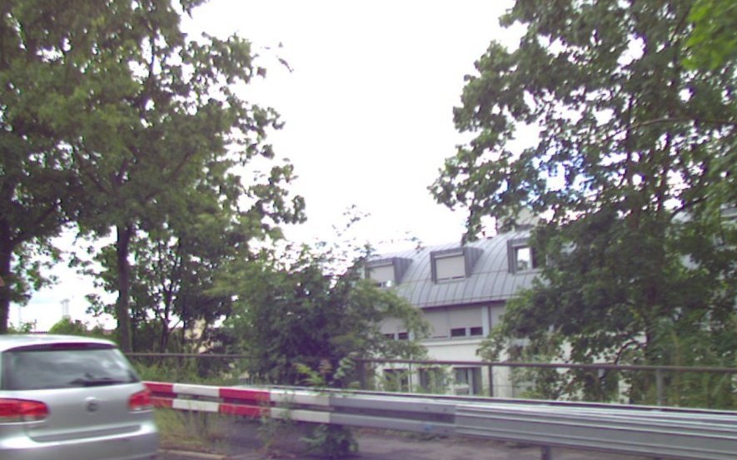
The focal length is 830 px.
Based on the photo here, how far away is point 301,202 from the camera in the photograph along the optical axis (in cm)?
2854

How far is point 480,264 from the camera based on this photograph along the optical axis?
45.2m

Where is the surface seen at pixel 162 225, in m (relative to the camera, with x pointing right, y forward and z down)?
(-4.63, 18.60, -0.09)

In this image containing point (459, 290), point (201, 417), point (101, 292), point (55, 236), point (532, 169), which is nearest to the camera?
point (201, 417)

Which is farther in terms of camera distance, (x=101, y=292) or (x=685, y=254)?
(x=101, y=292)

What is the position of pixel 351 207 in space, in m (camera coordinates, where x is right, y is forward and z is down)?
(-0.26, 11.87, -0.30)

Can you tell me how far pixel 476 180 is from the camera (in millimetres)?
21197

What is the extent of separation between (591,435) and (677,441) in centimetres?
71

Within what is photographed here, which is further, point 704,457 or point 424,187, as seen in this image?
point 424,187

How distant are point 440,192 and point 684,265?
6.36 m

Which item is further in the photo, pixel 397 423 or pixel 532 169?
pixel 532 169

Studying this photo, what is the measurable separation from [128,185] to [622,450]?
48.1 ft

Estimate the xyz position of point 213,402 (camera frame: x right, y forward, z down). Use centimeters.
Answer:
(-117, 611, 126)

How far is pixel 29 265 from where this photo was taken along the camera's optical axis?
3007cm

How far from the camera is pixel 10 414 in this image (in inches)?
227

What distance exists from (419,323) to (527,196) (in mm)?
9122

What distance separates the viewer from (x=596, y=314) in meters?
18.3

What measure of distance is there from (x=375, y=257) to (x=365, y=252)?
158 millimetres

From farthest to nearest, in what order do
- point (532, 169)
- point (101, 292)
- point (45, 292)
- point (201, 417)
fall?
point (101, 292) → point (45, 292) → point (532, 169) → point (201, 417)

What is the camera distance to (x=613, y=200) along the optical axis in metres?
17.2

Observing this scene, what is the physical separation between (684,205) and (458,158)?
5.29 meters

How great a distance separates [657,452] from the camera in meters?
6.45

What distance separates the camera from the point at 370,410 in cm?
852
